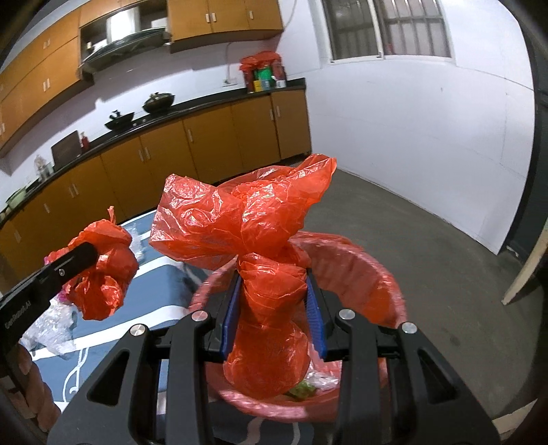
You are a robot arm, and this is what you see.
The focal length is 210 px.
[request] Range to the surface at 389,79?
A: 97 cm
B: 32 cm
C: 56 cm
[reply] A
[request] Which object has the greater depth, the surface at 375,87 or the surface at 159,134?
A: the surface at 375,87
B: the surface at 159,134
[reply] B
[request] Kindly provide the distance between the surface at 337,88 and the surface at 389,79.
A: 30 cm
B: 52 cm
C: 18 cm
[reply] B
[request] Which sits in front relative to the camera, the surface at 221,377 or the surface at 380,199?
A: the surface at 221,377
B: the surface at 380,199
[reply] A
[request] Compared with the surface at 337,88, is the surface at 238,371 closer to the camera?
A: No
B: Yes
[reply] B
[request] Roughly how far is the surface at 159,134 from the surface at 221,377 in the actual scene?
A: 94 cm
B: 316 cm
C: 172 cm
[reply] C
